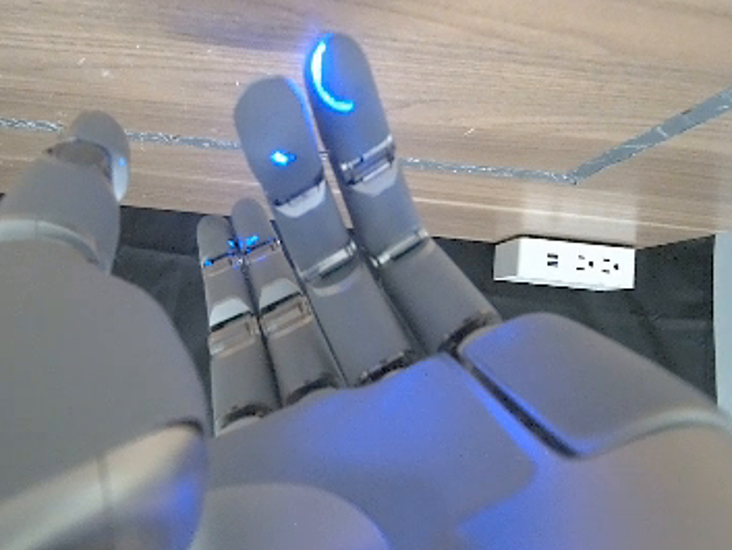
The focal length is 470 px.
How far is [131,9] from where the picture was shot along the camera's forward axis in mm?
184

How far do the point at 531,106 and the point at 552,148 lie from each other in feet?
0.202

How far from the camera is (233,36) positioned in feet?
0.664

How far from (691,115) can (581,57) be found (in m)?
0.087

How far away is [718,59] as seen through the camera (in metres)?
0.212

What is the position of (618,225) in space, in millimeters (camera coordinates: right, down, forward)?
(247, -45, 504)

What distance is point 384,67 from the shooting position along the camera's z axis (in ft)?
0.734

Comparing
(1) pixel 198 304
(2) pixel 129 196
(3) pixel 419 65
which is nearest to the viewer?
(3) pixel 419 65

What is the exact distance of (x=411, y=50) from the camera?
21.2cm

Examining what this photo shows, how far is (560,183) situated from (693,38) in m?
0.182

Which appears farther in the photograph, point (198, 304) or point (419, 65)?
point (198, 304)

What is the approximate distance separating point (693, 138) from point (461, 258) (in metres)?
0.352

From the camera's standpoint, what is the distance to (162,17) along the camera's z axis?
189 millimetres

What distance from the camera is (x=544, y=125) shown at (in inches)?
11.02

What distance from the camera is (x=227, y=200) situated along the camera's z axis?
1.624 ft

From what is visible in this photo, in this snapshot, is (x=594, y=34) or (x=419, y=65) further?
(x=419, y=65)

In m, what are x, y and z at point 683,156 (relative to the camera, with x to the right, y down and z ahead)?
(0.192, -0.067, 0.318)

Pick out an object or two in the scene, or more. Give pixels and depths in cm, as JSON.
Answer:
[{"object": "table", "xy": [521, 25], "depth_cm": 19.3}]
